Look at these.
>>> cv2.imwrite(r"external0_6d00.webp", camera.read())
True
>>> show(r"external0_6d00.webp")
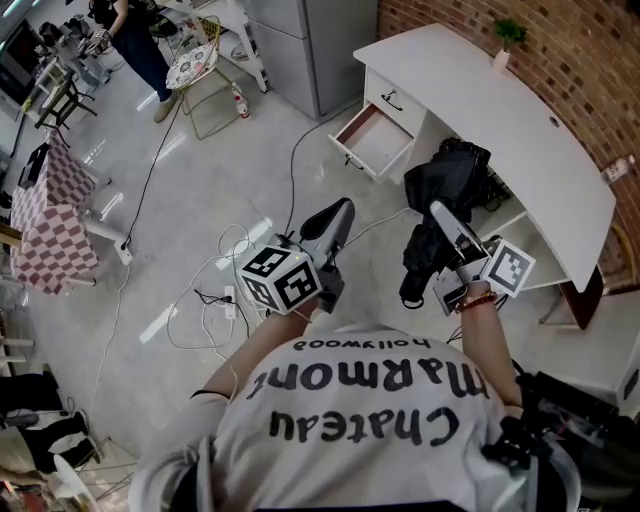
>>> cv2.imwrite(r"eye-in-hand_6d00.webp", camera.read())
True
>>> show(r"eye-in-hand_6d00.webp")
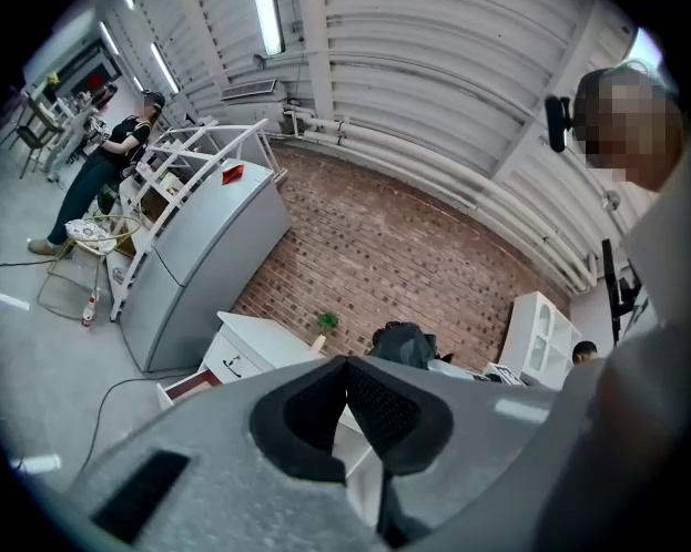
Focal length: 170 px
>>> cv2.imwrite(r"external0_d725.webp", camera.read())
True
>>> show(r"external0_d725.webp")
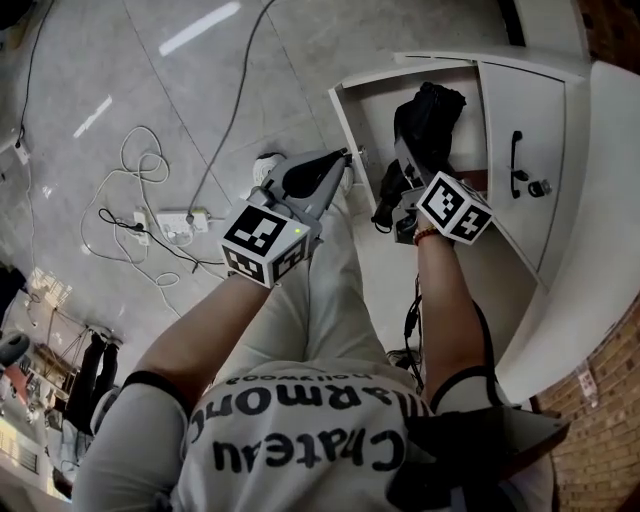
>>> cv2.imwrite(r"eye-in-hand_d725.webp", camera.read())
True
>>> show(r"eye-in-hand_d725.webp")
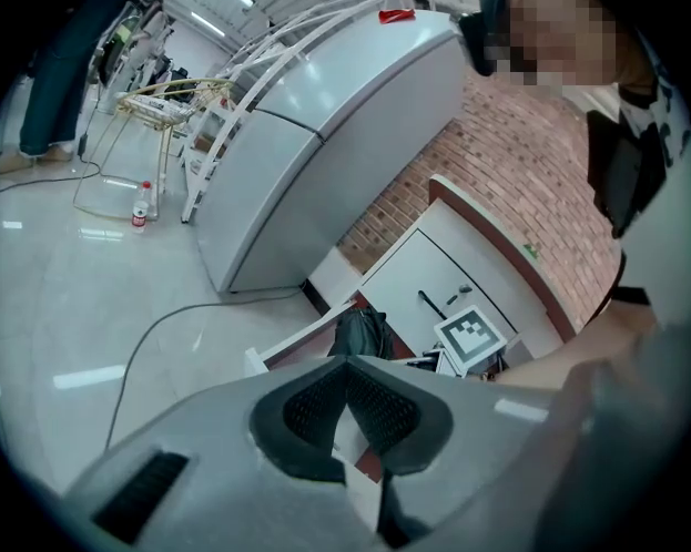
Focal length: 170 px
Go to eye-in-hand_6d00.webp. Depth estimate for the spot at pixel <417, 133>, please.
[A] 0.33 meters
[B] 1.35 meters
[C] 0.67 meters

B

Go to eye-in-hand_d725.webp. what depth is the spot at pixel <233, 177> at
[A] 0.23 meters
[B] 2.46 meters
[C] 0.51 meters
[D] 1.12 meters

C

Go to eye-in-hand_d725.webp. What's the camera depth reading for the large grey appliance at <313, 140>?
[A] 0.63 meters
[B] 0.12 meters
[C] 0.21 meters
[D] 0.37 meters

D

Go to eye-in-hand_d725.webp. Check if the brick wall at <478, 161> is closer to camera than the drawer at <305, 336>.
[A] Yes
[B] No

B

